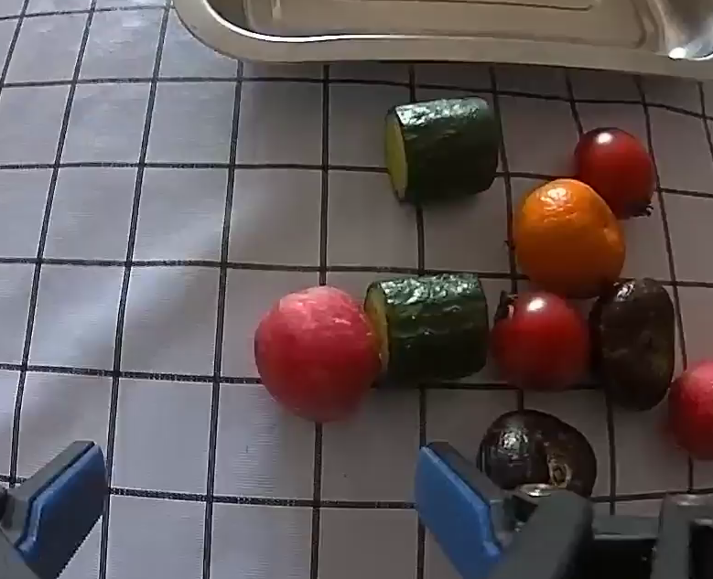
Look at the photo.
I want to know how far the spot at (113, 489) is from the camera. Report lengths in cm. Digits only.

21.4

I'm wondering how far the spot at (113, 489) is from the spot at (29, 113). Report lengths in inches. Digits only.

6.3

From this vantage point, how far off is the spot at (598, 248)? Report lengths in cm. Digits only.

22.4

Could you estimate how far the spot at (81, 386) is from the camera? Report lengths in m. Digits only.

0.224

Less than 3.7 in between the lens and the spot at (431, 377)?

Nope.

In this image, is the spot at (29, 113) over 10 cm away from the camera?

Yep.

